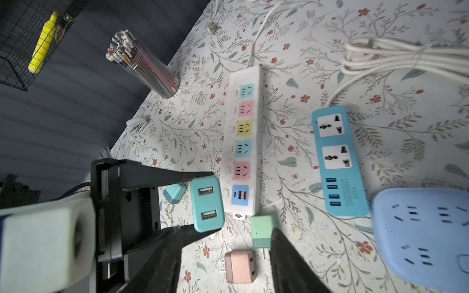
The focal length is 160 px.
Q: To shift the view from the blue power strip @ (x=342, y=184) toward the teal plug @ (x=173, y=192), should the camera pan left or right?
A: left
Q: If they were matching objects, which would take up more pixels in this wrist-camera shot, the teal plug or the blue power strip @ (x=342, y=184)?
A: the blue power strip
Q: First claim: the blue power strip @ (x=342, y=184) is nearer the camera than the teal plug. Second claim: the teal plug is nearer the camera than the blue power strip @ (x=342, y=184). Which is false, the first claim or the second claim?
A: the second claim
Q: When pixel columns are numbered from the right, which object has the smaller column index, the blue power strip @ (x=342, y=184) or the teal plug?
A: the blue power strip
